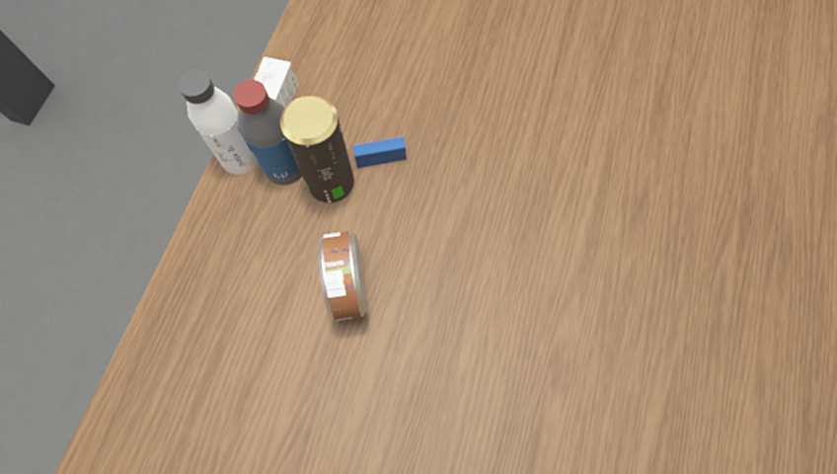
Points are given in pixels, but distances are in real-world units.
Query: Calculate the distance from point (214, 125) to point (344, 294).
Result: 215 millimeters
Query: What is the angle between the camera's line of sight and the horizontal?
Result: 68 degrees
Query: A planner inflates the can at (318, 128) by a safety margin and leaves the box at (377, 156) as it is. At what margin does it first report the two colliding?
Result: 8 millimeters
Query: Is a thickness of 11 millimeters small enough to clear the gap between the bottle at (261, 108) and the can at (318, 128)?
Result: no
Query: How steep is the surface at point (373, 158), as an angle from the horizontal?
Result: 89 degrees
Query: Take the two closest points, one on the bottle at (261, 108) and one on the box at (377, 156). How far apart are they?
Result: 56 millimeters
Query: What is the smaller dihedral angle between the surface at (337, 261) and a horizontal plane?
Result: 0 degrees
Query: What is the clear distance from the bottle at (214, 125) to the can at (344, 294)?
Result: 142 millimeters
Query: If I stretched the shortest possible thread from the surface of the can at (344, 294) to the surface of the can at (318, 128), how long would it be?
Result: 56 millimeters
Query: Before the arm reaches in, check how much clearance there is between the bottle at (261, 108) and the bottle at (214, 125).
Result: 8 millimeters
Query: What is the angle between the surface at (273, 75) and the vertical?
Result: 90 degrees
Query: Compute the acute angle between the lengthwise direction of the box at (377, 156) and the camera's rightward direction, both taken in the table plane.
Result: 11 degrees
